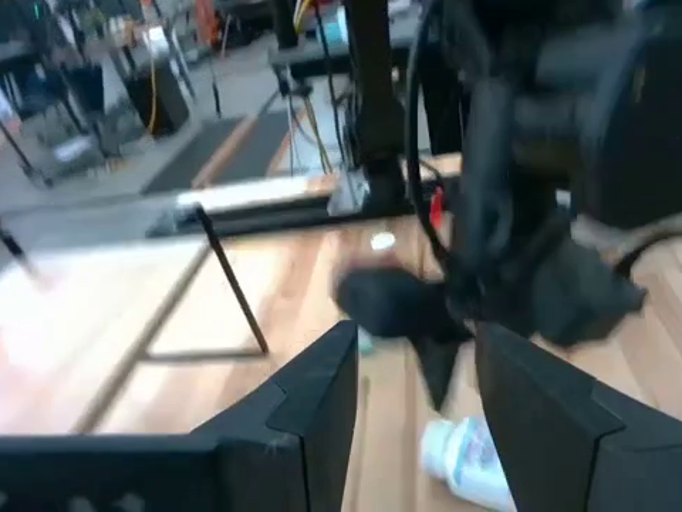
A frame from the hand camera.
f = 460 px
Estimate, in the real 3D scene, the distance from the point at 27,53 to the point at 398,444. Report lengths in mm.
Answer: It comes to 4438 mm.
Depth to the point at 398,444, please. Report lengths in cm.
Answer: Somewhere near 36.2 cm.
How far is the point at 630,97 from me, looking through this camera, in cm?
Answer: Looks like 14.8 cm.
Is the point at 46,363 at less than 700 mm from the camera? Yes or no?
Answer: yes
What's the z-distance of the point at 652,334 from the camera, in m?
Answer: 0.381 m or so.
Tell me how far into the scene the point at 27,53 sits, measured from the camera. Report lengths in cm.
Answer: Roughly 367.5 cm from the viewpoint.
